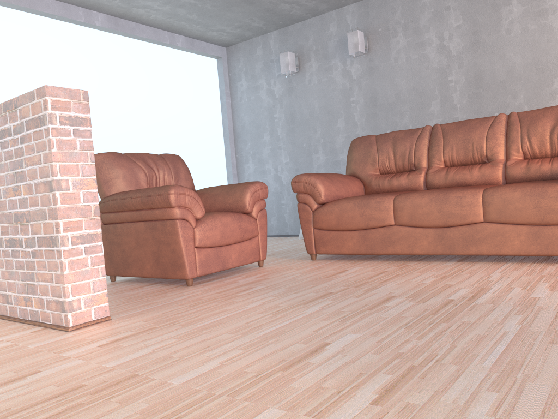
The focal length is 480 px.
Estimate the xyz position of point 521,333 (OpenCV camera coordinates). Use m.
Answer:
(0.78, 0.40, 1.55)

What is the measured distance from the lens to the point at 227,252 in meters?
3.19

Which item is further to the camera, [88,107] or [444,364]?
[88,107]

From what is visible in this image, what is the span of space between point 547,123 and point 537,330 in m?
2.18

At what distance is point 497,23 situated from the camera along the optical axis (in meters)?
4.31

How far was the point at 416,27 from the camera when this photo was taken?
4.75 metres

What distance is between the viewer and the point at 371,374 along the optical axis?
1.31m

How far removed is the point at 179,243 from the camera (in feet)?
9.47

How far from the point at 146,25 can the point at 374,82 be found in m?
2.54

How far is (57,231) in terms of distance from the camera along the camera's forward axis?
2.08 meters

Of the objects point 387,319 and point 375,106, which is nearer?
point 387,319

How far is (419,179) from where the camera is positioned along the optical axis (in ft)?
12.1

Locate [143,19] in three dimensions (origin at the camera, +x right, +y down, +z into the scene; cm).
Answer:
(-143, -200, 509)

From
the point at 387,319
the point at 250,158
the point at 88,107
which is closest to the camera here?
the point at 387,319

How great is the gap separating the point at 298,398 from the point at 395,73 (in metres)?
4.30

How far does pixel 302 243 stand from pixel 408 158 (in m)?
1.58

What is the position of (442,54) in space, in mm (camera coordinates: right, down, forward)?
(1565, -1482, 4620)

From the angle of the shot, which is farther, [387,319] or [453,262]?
[453,262]

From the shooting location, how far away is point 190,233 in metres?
2.94

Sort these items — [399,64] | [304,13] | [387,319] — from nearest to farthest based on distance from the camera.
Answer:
1. [387,319]
2. [399,64]
3. [304,13]

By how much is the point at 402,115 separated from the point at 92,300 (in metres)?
3.70

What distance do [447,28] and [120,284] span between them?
371 cm

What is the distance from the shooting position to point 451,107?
4.61 m
